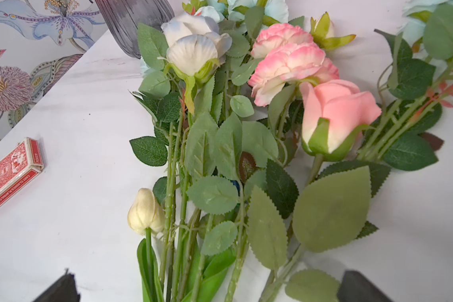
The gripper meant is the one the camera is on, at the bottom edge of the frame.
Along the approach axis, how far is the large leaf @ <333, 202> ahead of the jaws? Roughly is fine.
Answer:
9 centimetres
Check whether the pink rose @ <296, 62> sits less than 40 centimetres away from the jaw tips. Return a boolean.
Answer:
true
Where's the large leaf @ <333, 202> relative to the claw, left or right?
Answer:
right
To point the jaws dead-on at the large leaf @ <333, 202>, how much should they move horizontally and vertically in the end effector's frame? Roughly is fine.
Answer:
right 9 centimetres, down 4 centimetres
